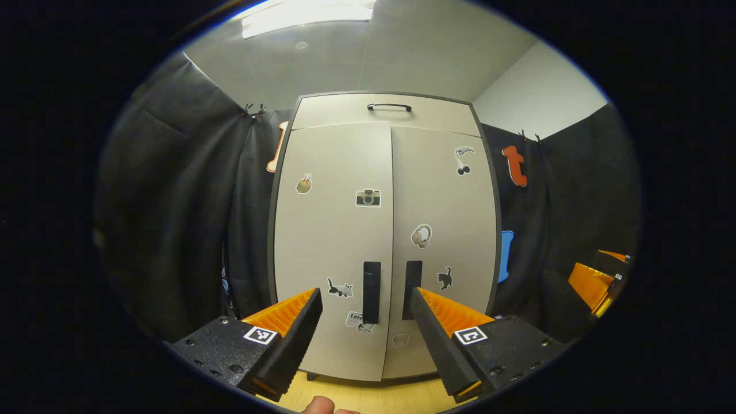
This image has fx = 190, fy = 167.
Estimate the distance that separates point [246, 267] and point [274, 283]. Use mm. 507
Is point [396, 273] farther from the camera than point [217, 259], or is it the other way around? point [217, 259]
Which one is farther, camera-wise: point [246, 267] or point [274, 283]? point [246, 267]
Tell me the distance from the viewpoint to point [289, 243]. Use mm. 317
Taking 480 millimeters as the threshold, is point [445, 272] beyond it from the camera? no
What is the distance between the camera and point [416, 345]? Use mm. 275
